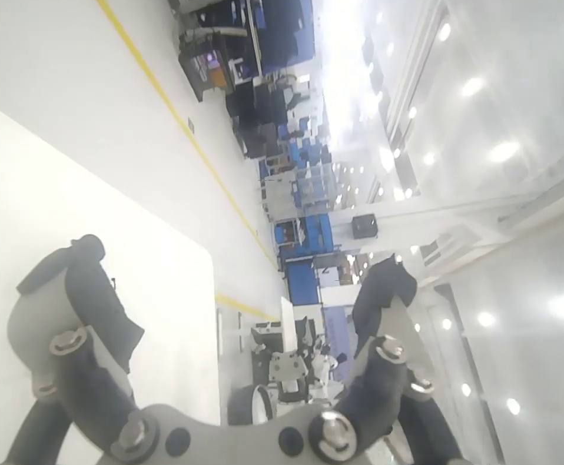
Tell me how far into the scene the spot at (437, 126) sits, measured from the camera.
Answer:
Close to 199.9 in.
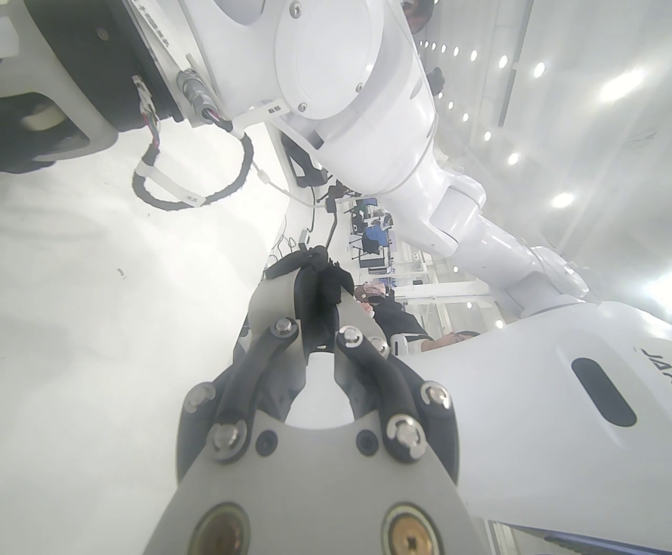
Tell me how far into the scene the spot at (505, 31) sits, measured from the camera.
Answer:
Close to 157.3 in.
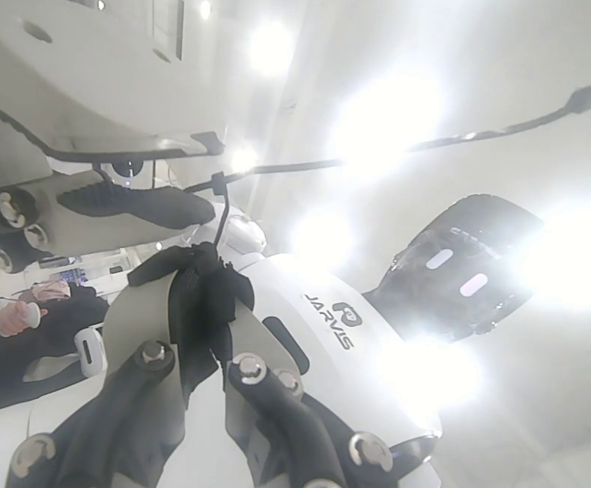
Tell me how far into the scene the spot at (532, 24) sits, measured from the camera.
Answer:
Close to 138.0 in.
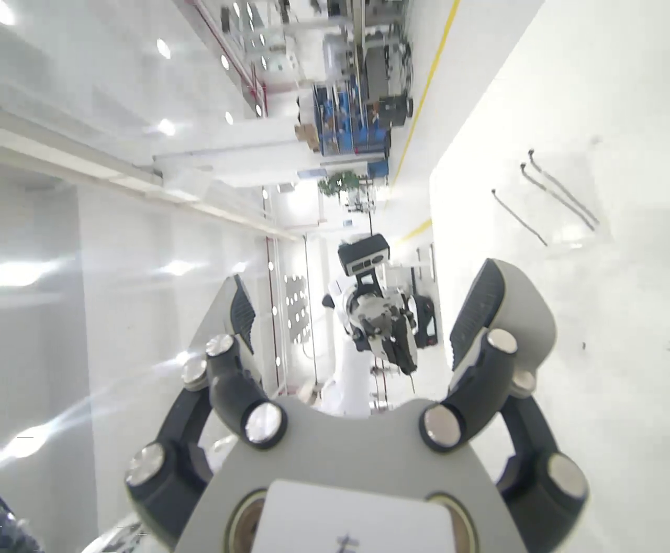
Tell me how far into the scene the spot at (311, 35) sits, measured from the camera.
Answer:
Close to 145.9 in.
